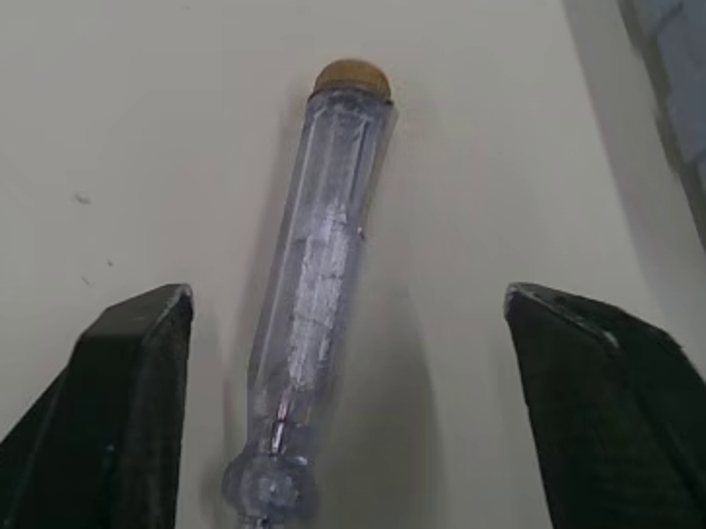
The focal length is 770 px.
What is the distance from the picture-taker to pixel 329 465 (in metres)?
0.114

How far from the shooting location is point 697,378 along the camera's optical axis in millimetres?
75

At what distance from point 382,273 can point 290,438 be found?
0.031 meters

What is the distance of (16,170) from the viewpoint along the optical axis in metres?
0.117

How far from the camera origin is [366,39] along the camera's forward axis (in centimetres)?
13.9

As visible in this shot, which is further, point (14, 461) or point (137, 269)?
point (137, 269)

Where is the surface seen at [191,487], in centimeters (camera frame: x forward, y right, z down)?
(10.8, -2.3, 3.2)

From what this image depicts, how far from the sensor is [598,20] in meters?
0.151

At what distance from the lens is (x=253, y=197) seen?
12.5cm

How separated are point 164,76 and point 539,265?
0.233 feet

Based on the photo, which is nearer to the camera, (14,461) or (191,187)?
(14,461)

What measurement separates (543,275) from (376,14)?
0.184ft

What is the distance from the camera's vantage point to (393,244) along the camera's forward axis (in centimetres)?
12.7

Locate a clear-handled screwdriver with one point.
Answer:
(325, 224)

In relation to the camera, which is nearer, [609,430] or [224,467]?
[609,430]

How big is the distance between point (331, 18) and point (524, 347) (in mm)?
70

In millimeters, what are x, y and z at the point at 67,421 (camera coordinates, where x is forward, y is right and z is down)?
(67, -26, 14)

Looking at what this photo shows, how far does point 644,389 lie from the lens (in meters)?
0.072
